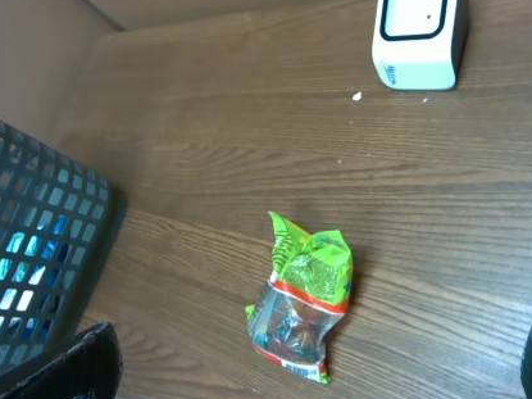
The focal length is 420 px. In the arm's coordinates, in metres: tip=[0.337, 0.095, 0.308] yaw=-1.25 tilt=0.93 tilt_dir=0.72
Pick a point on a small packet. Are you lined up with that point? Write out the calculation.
Small packet: at (301, 305)
Where the gripper would land if it went straight down: (490, 364)
Error right in the picture: about -0.164 m
Error up in the picture: about 0.054 m
Picture right, in the arm's axes = (cos(yaw), sin(yaw)) = (cos(-1.25), sin(-1.25)) = (0.315, -0.949)
Picture up, in the arm's axes = (-sin(yaw), cos(yaw)) = (0.949, 0.315)
Move = error right * picture right + error up * picture up = -0.164 * (0.315, -0.949) + 0.054 * (0.949, 0.315) = (0.000, 0.173) m
Goal = tip + move = (0.337, 0.095) + (0.000, 0.173) = (0.337, 0.268) m
Length of the move = sqrt(0.000^2 + 0.173^2) = 0.173 m
Lined up (within 0.02 m)? 0.173 >= 0.02, so no
